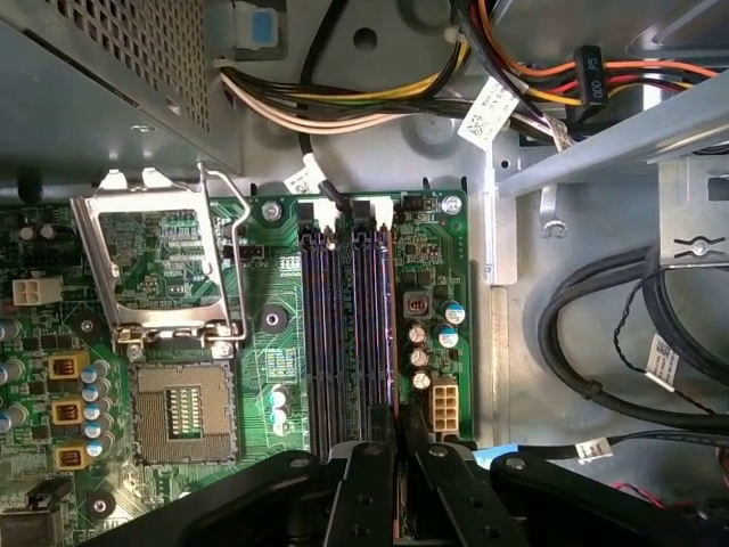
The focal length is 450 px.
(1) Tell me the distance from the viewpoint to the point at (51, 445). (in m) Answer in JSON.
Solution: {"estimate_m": 0.181}
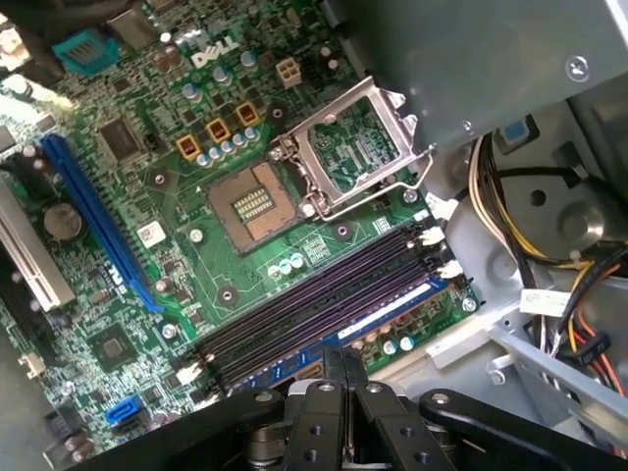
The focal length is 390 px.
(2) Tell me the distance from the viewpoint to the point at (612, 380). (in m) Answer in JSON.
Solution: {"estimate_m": 0.214}
